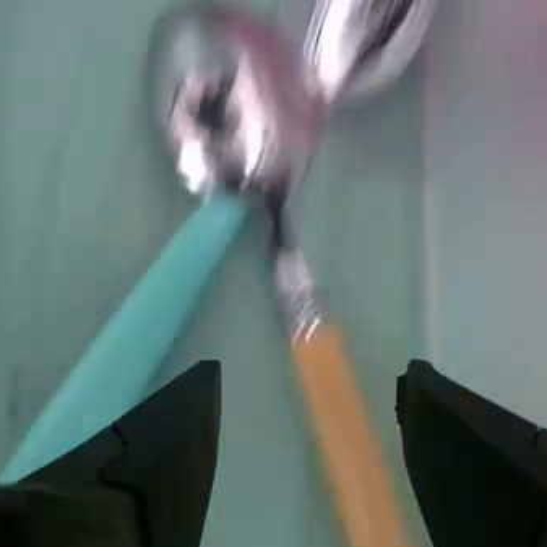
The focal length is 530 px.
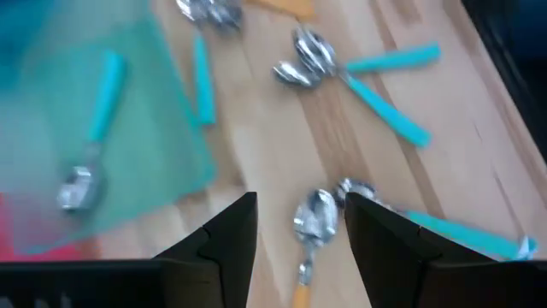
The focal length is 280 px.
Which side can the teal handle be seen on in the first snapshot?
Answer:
left
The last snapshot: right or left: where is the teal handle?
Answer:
right
